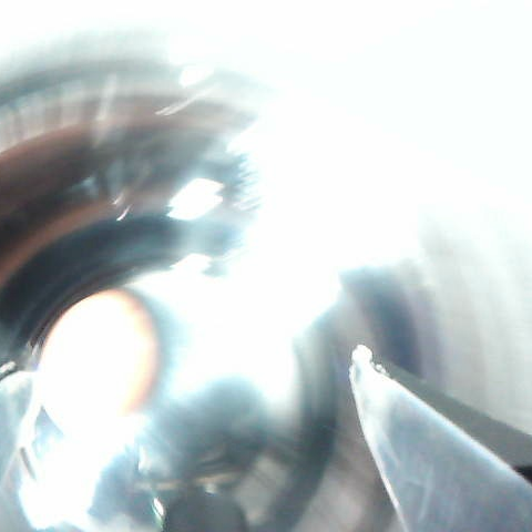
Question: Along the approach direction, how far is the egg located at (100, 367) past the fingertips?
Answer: 105 millimeters

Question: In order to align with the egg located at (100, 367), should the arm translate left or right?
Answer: Left

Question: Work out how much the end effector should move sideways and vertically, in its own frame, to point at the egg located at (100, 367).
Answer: 49 millimeters to the left, then 70 millimeters down

